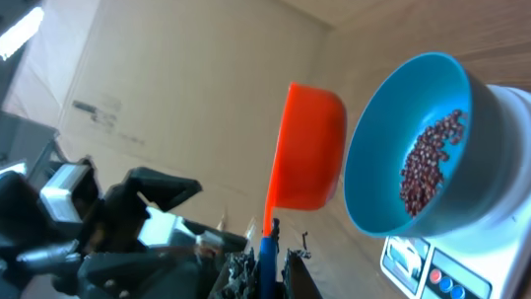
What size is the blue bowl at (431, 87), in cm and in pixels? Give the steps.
Physical span ≈ 15.4 cm
Opposite edges: (426, 53), (426, 235)
Span in the image = 235 − 53 = 182 px
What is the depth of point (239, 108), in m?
1.045
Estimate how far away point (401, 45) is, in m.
0.543
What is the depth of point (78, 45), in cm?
92.9
